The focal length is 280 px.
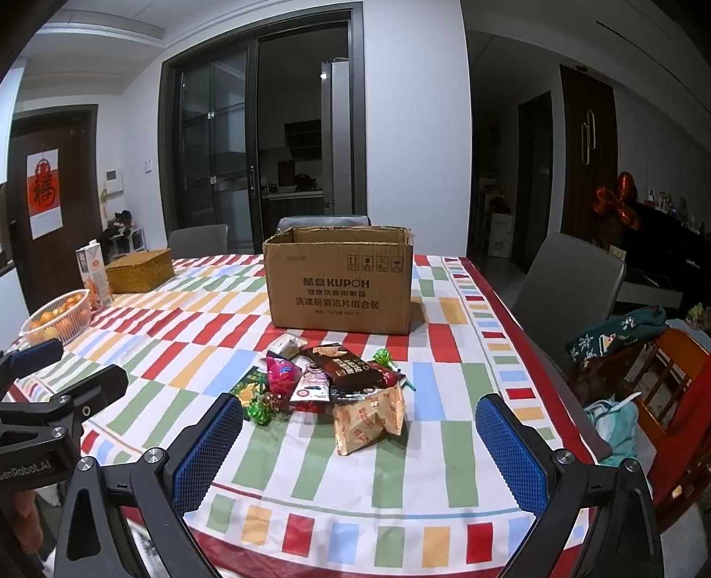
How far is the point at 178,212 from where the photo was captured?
1932 mm

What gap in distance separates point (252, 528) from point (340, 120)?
191.0 cm

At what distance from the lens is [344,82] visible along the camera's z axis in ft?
4.826

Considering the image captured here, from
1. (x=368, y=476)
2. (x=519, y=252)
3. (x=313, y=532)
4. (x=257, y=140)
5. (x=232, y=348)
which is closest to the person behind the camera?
(x=313, y=532)

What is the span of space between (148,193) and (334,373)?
2.383 meters

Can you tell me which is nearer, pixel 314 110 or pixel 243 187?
pixel 243 187

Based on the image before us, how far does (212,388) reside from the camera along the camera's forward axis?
34.4cm

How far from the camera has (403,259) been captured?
16.13 inches

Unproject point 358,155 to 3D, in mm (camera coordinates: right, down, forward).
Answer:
(18, -772, 1520)

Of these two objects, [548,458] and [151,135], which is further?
[151,135]

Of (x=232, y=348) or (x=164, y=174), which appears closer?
(x=232, y=348)

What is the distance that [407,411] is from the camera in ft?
1.011

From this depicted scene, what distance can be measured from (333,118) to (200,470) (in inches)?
77.54

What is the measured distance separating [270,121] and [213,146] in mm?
2140

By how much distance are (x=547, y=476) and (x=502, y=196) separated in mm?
4097

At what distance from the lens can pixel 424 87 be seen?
1.288 metres

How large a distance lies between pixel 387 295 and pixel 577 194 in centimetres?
263.2

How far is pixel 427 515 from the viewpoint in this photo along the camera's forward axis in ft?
0.586

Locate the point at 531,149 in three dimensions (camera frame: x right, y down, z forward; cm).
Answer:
(211.4, -173.8, 268.1)

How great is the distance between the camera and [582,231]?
201.7 cm

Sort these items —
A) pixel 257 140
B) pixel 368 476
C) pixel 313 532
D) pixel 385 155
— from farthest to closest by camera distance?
pixel 257 140 > pixel 385 155 > pixel 368 476 > pixel 313 532

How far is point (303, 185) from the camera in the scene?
3865mm

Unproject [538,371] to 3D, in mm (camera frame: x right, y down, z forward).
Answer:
(273, 119, 349)
